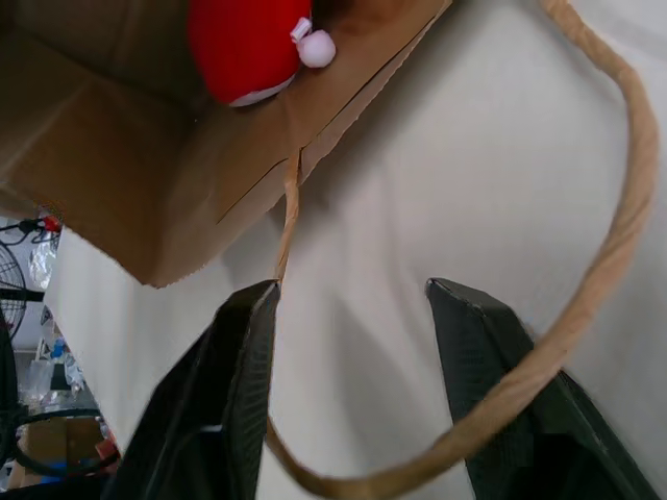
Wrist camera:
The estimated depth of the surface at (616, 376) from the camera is 3.1 inches.
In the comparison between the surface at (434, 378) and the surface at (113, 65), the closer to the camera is the surface at (434, 378).
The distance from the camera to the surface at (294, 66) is 5.8 inches.
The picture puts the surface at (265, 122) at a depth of 6.2 inches.
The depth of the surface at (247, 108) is 6.8 inches.
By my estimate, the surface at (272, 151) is 5.7 inches from the camera.
